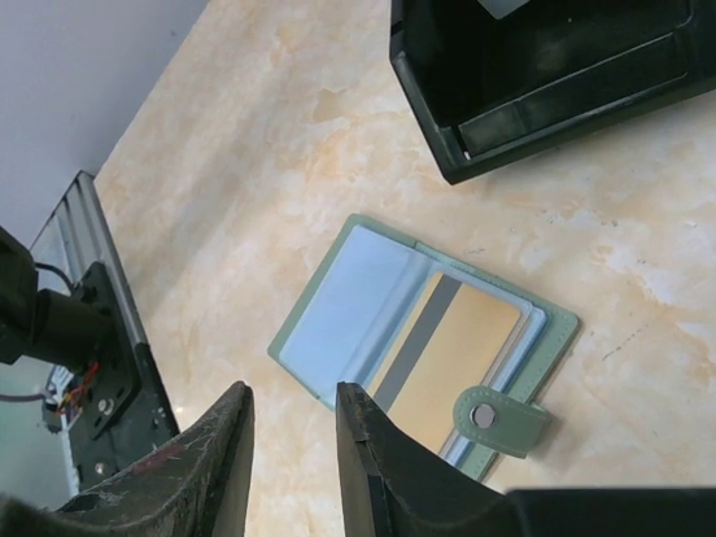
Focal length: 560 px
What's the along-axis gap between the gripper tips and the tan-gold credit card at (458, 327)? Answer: Approx. 0.087 m.
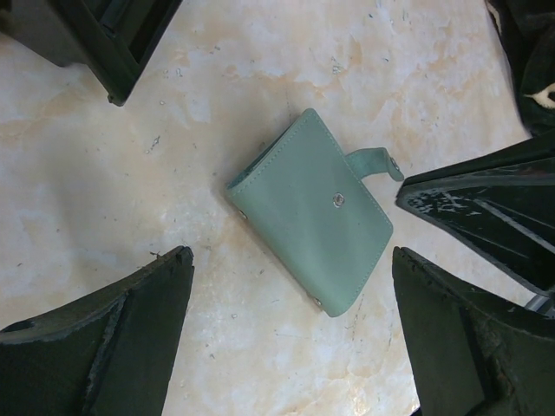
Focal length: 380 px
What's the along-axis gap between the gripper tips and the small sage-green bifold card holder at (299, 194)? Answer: Approx. 0.059 m.
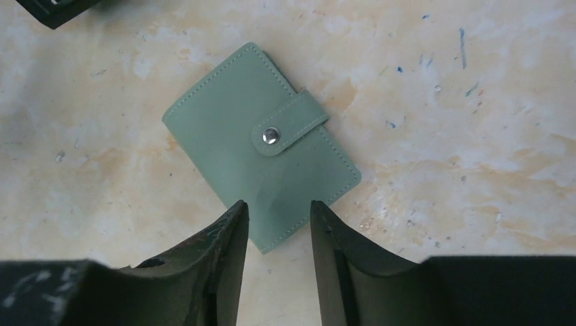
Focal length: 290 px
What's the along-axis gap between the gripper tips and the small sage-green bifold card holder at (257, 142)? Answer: Approx. 0.038 m.
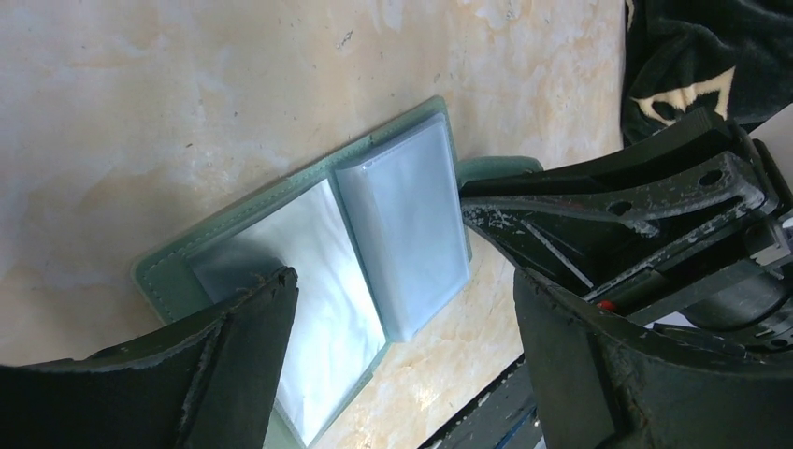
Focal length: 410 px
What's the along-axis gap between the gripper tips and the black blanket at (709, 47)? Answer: Approx. 0.314 m.
